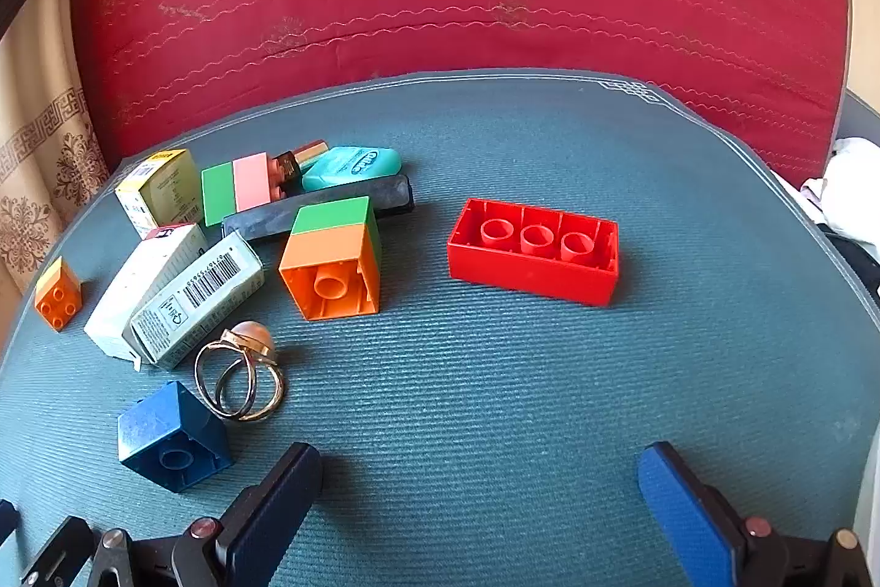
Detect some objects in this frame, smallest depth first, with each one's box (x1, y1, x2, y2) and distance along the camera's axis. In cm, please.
- small cardboard box: [131, 232, 264, 370], 11.7 cm
- orange toy brick: [279, 223, 380, 320], 12.8 cm
- green toy brick: [291, 195, 382, 266], 13.6 cm
- red toy brick: [447, 199, 619, 306], 13.9 cm
- green toy brick: [201, 162, 237, 226], 14.8 cm
- pink toy brick: [232, 153, 277, 211], 15.5 cm

